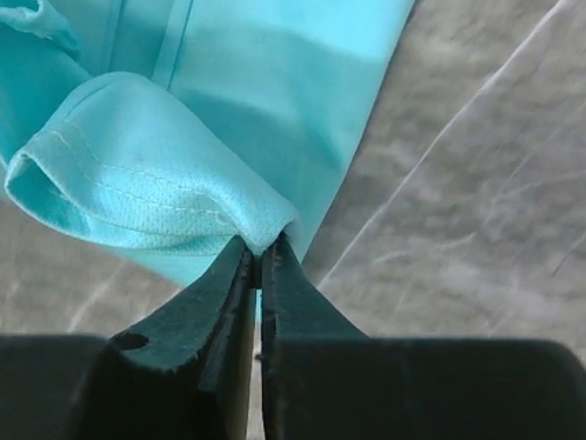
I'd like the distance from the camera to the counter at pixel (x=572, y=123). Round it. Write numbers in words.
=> twenty-two centimetres
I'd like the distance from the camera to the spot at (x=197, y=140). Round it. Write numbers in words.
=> fifteen centimetres
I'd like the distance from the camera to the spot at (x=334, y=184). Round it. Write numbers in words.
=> twenty-three centimetres
